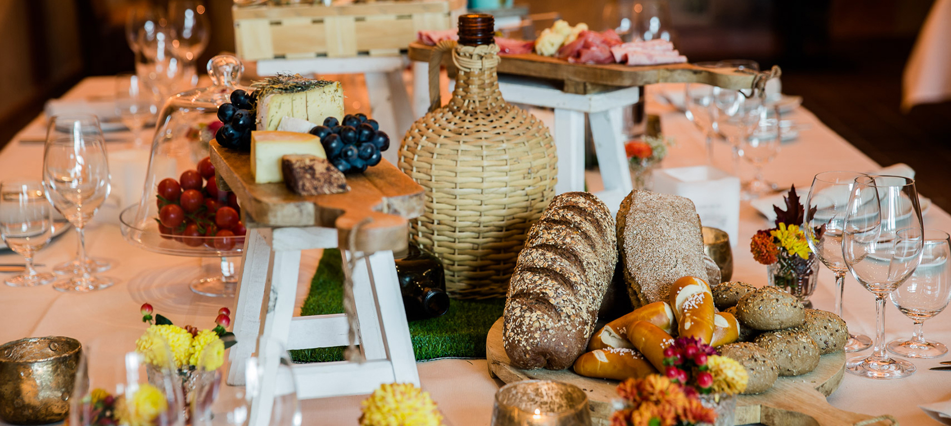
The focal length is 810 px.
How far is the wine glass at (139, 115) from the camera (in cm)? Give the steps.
Endpoints: (118, 76), (142, 145)
Physical span ≈ 21.5 cm
Span in the image = √((142 − 118)² + (145 − 76)²) = 73 px
Distance = focal length × physical span / span in the image = 810 × 21.5 / 73 = 238.6 cm
